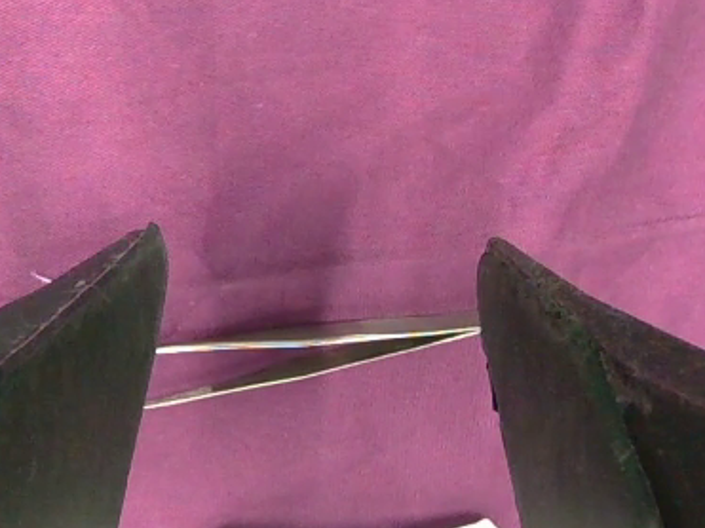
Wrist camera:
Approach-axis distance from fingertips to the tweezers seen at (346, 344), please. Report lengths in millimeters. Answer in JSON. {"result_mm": 15}
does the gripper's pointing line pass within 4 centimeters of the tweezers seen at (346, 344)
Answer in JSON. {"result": false}
